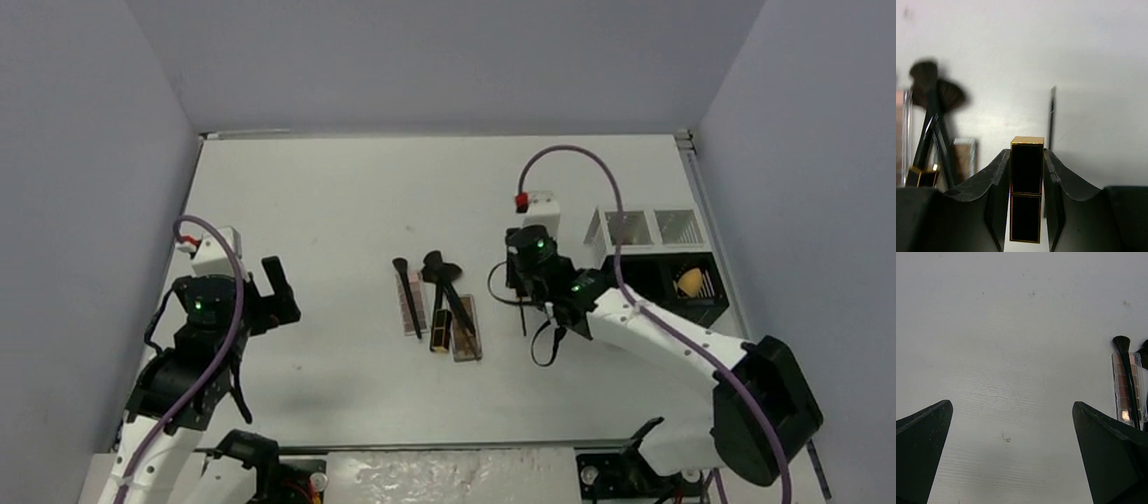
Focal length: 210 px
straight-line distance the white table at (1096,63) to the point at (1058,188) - 253 millimeters.
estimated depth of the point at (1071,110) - 279 millimeters.
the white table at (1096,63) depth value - 286 millimeters.
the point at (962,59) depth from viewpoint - 299 millimeters.
